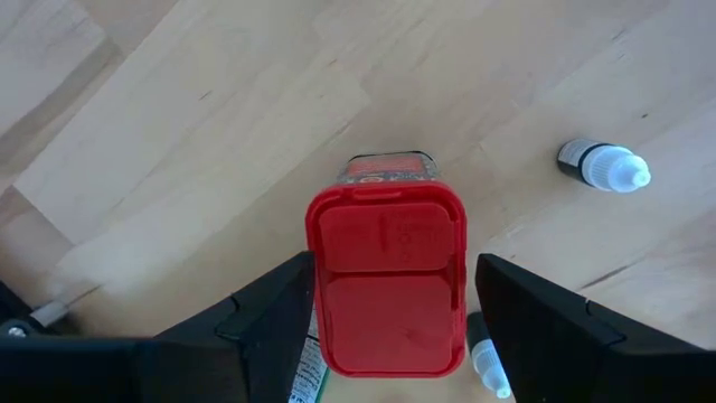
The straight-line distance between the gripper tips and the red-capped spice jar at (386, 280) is 5 mm.
